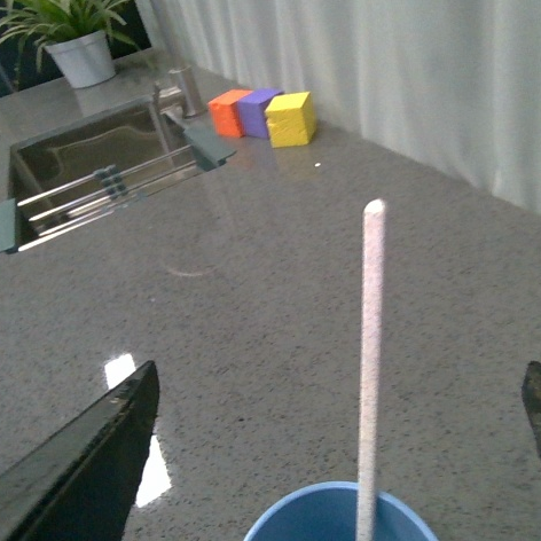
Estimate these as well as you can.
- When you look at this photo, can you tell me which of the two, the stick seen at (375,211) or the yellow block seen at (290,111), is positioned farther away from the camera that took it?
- the yellow block
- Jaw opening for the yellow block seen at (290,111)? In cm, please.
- about 7.6cm
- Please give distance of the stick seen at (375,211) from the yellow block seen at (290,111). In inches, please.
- about 23.7in
